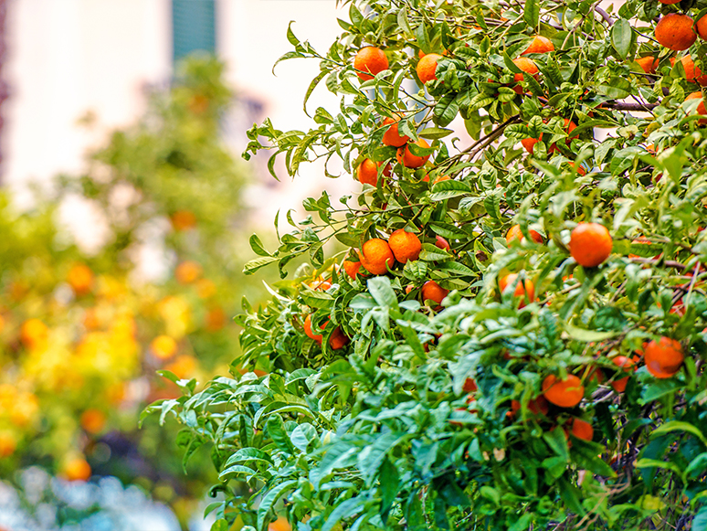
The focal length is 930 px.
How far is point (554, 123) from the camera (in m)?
1.950
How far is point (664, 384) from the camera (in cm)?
150.2
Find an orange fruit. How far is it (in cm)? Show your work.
Position in the image: (590, 244)
Edges: (587, 267), (592, 223)
Size in pixels = sqrt((592 - 587)**2 + (267 - 223)**2) = 44 px
Real size ~ 7.0 cm
Distance = focal length * real size / size in pixels = 930 * 7.0 / 44 = 148.0 cm
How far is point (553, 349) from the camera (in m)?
1.502
